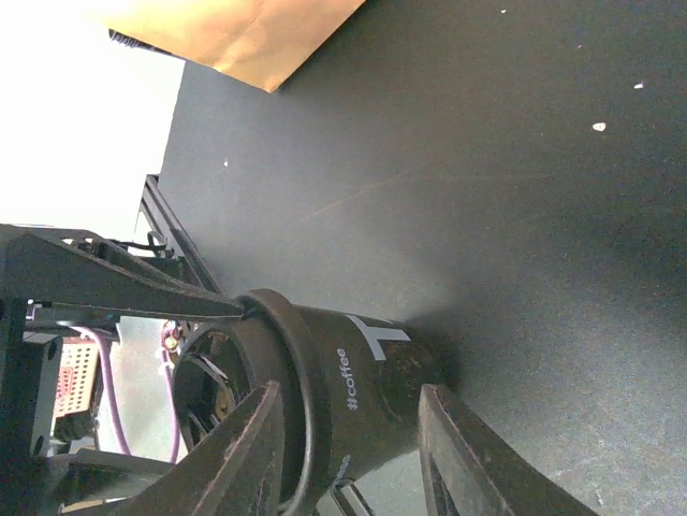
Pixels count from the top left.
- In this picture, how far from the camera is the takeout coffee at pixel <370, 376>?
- Seen from the camera, the takeout coffee at pixel <370, 376> lies at a depth of 15.6 cm.
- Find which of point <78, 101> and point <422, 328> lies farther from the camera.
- In this photo, of point <78, 101> and point <422, 328>, the more distant one is point <78, 101>.
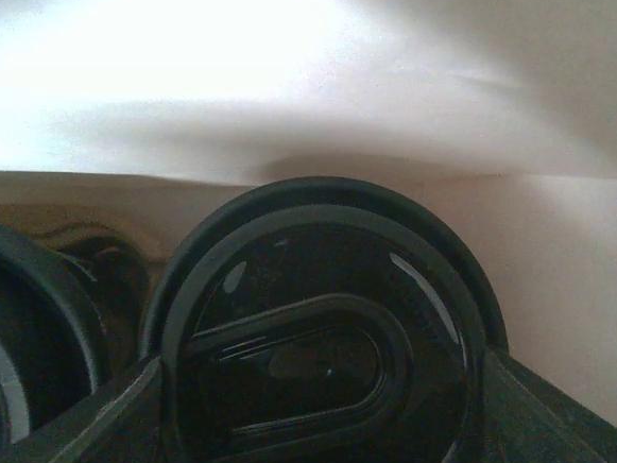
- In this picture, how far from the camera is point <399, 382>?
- Seen from the camera, point <399, 382> lies at a depth of 9.3 cm.
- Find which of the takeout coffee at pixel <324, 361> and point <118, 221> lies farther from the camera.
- In this photo, of the takeout coffee at pixel <324, 361> and point <118, 221>, the more distant one is point <118, 221>.
